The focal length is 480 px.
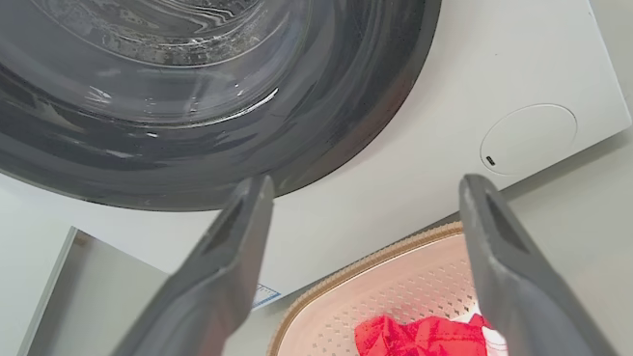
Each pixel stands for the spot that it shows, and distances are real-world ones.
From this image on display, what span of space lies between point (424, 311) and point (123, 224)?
35.8 cm

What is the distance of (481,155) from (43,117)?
0.432 m

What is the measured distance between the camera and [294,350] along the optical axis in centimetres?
50.6

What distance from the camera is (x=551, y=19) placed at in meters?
0.391

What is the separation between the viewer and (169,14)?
45.4 cm

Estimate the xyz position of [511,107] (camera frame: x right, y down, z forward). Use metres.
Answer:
(0.193, -0.070, 0.448)

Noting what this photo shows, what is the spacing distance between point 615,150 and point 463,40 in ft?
0.764

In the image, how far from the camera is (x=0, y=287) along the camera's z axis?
3.800 feet

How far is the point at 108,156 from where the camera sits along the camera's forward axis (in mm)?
507

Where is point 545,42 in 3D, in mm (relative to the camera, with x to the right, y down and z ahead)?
(207, -123, 406)

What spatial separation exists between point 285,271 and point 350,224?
0.394 feet

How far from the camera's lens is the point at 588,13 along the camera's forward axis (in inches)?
15.24

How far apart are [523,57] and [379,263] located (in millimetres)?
245

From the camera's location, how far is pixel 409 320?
1.675 ft

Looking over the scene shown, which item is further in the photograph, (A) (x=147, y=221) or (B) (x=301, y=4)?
(A) (x=147, y=221)

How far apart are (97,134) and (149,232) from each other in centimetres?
14.6

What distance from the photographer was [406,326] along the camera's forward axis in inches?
19.80

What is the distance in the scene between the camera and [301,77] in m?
0.434

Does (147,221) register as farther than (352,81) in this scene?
Yes

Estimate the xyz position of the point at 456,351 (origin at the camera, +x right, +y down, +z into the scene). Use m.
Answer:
(0.134, 0.166, 0.440)
